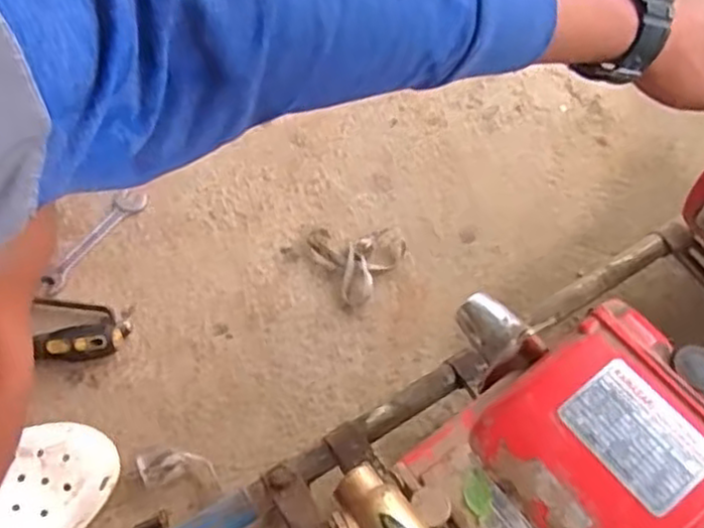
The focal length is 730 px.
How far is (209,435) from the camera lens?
678 mm

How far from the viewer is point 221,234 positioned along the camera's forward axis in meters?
0.798

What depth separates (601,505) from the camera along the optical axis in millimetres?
418

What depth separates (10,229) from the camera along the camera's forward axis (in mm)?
241

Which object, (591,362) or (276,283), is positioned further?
(276,283)

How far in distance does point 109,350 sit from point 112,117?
48.9 cm

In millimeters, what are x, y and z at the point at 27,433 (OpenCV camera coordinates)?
(-282, 147, 632)

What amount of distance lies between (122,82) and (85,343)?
480 millimetres

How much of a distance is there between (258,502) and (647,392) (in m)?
0.306

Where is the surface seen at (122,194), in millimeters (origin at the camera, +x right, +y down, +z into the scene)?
(-252, -76, 796)

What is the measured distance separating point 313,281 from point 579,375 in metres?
0.367

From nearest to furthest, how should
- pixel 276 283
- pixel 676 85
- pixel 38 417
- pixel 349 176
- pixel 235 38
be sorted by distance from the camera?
pixel 235 38
pixel 676 85
pixel 38 417
pixel 276 283
pixel 349 176

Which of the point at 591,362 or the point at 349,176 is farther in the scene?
the point at 349,176

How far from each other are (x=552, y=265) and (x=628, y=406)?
36.1 centimetres

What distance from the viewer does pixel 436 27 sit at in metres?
0.328

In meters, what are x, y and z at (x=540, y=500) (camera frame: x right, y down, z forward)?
(0.111, 0.139, 0.428)

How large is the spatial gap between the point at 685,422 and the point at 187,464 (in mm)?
414

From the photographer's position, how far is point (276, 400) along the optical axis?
69.9 cm

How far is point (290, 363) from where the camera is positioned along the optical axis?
0.718 meters

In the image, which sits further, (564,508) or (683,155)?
(683,155)

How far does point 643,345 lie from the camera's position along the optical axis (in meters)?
0.459

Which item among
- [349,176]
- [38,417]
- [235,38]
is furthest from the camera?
[349,176]

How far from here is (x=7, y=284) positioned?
0.948 ft
